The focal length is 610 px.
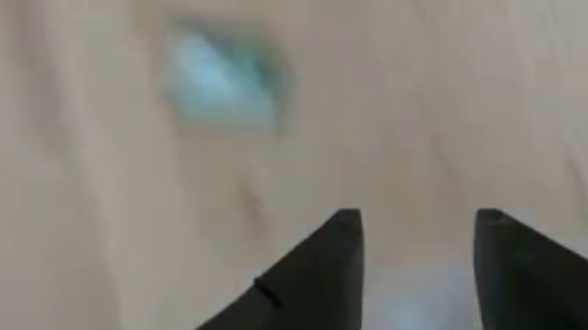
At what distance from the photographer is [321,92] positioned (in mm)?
254

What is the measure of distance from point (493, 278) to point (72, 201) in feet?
0.773

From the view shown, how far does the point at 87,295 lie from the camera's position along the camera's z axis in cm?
28.2

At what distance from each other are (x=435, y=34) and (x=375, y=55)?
1.02 inches

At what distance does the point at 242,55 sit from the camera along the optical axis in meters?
0.266

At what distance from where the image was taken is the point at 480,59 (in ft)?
0.768

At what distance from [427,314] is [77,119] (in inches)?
7.06

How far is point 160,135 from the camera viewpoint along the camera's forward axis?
27.6 cm

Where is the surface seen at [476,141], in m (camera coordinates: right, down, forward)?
(0.072, -0.009, 0.233)

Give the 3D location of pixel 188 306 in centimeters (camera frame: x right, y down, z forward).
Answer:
(-4.4, 5.9, 26.6)

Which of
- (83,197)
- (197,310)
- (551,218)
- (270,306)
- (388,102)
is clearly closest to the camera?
(270,306)

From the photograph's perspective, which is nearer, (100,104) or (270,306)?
(270,306)

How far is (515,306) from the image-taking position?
8.3cm

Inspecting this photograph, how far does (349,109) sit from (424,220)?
2.15 inches

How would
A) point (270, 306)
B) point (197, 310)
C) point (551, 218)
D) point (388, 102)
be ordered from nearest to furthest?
point (270, 306), point (551, 218), point (388, 102), point (197, 310)

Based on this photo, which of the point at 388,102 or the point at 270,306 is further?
the point at 388,102

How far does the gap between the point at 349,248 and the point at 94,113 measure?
0.737ft

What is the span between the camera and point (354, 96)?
0.818 feet

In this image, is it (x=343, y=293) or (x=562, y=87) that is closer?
(x=343, y=293)

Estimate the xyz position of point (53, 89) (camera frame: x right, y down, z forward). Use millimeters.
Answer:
(-112, -36, 295)

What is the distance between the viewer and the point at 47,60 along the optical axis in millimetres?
297

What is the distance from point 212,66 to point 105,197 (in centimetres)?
7.6

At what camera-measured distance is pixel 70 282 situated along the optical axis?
285mm
